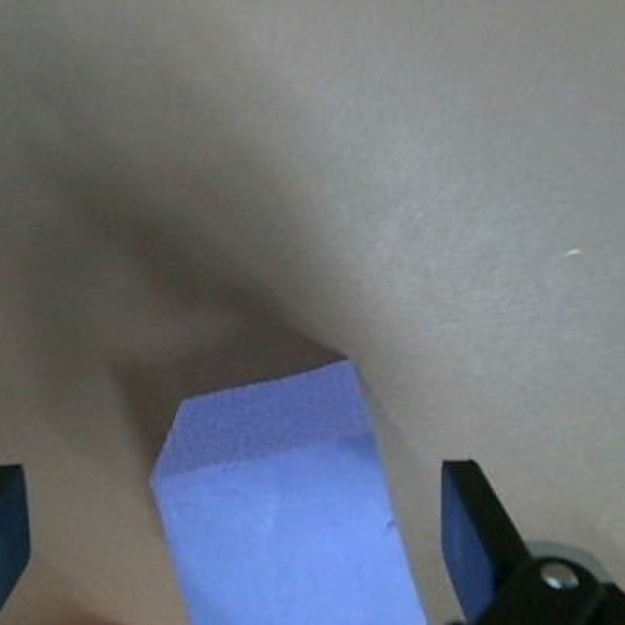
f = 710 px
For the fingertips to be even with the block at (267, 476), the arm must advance 1 centimetre.
